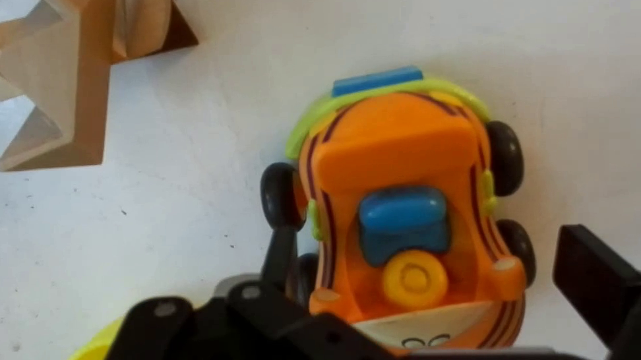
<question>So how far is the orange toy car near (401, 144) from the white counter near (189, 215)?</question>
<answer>4.3 inches</answer>
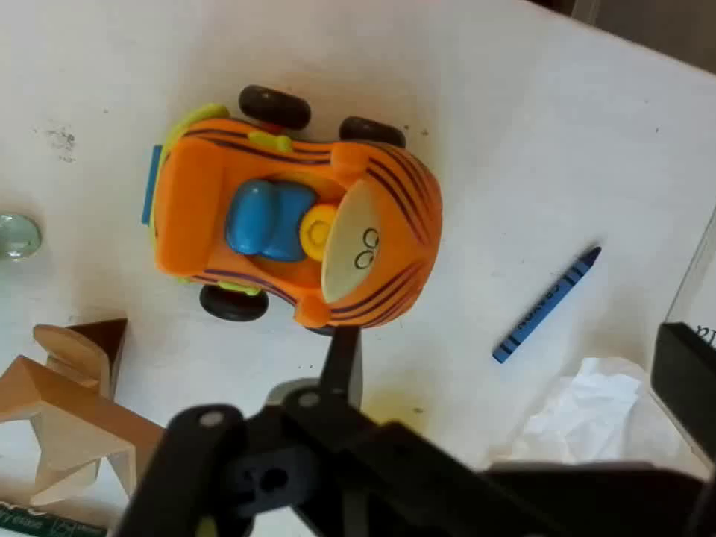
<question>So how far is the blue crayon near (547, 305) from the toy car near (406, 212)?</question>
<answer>5.0 inches</answer>
